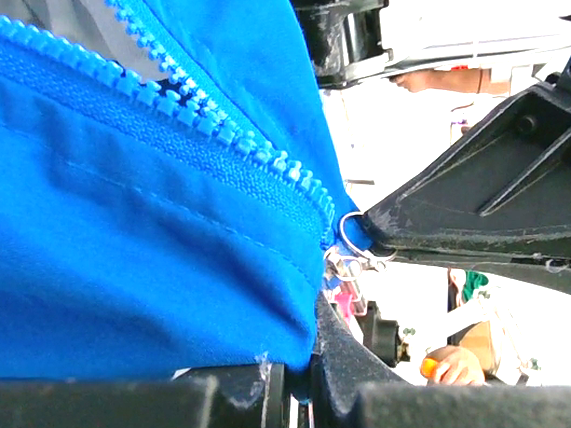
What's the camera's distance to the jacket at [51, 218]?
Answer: Approx. 3.9 inches
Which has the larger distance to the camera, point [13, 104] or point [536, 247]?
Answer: Point [536, 247]
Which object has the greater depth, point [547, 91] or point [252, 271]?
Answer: Point [547, 91]
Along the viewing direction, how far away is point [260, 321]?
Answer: Approx. 3.9 inches
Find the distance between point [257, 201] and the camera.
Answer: Approx. 4.1 inches
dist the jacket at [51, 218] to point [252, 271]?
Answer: Approx. 1.7 inches
